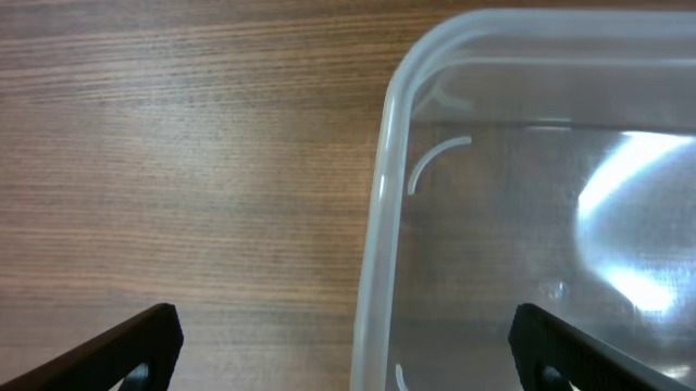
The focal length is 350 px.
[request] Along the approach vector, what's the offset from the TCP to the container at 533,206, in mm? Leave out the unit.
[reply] 80
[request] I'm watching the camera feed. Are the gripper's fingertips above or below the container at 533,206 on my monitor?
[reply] below
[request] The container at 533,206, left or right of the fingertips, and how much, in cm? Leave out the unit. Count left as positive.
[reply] -9.0
